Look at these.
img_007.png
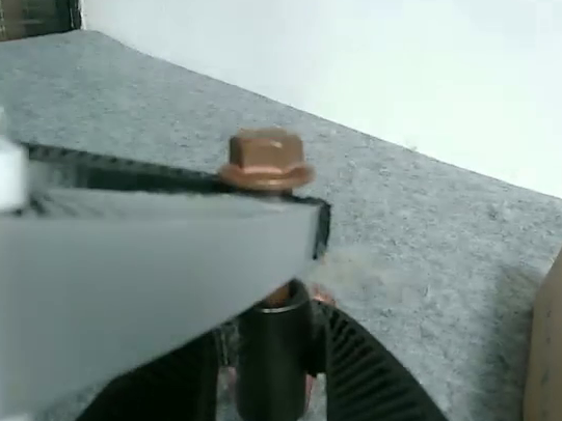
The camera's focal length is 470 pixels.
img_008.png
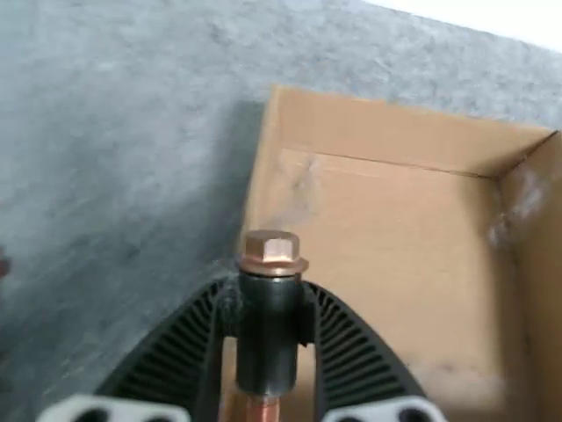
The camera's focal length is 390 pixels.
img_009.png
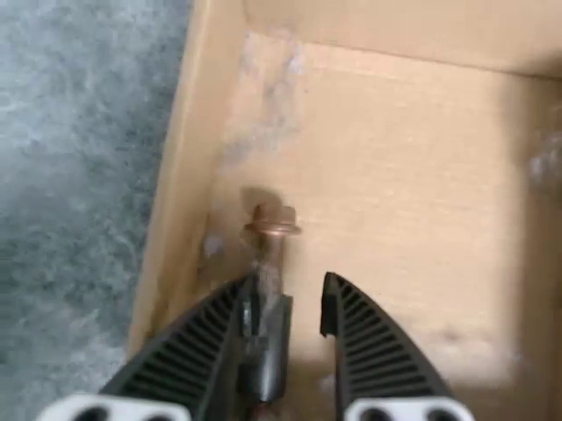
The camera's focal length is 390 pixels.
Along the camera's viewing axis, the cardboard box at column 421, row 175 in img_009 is eighteen centimetres out.
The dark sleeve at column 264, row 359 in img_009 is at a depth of twelve centimetres.
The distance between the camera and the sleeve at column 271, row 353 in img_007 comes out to eleven centimetres.
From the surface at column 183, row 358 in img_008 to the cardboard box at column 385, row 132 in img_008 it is twenty centimetres.
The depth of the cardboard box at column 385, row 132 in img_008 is twenty-five centimetres.
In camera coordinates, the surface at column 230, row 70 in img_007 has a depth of sixty centimetres.
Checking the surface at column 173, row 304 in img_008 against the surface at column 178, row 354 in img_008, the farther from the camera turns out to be the surface at column 173, row 304 in img_008.
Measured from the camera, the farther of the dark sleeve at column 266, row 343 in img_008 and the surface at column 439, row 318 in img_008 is the surface at column 439, row 318 in img_008.
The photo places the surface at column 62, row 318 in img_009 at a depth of sixteen centimetres.
